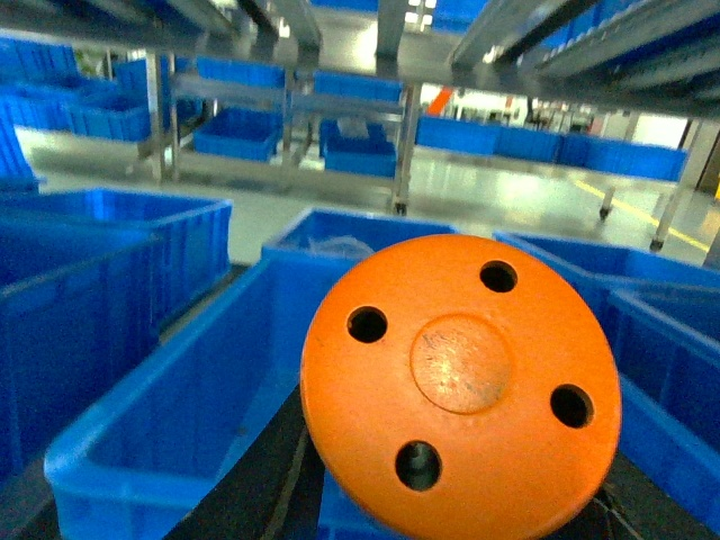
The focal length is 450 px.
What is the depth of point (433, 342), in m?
0.064
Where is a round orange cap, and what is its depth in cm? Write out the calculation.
Pixel: (461, 384)
Edges: (302, 387), (618, 387)
Apparent size = 618 − 302 = 316 px
Actual size ≈ 4.6 cm
Distance = focal length × actual size / apparent size = 450 × 4.6 / 316 = 6.6 cm
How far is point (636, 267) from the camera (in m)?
1.006
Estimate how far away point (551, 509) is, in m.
0.061
